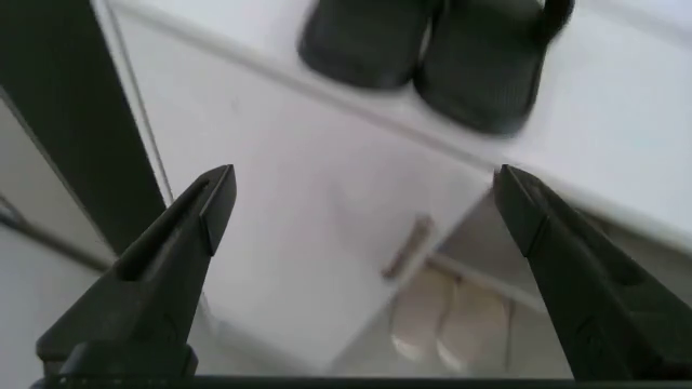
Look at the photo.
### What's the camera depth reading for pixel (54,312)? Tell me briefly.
That's 805 mm.

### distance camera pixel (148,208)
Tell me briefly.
It's 761 mm away.

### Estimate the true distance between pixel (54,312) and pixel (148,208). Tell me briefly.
approx 346 mm

